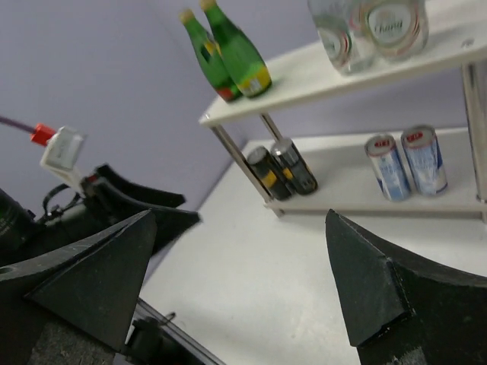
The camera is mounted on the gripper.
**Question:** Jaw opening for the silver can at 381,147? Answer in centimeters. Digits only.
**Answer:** 4.7

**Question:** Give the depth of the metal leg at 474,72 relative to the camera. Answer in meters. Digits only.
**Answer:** 0.353

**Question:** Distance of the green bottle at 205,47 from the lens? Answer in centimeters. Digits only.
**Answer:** 55.2

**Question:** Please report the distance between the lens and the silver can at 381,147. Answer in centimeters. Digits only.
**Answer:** 51.7

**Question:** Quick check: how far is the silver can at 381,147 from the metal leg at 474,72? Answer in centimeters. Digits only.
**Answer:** 18.4

